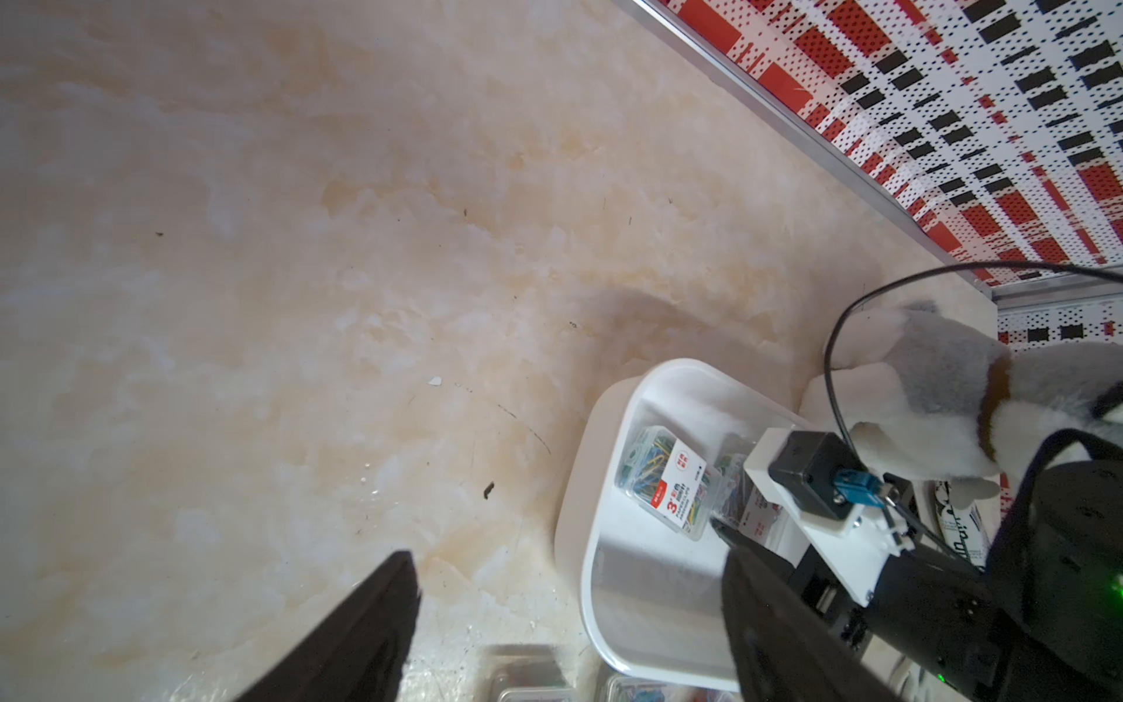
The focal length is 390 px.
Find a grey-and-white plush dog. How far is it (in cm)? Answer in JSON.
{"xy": [965, 405], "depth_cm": 29.9}
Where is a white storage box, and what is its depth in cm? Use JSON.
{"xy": [641, 576], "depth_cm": 28.1}
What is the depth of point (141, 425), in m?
0.178
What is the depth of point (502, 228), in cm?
26.4
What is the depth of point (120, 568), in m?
0.171
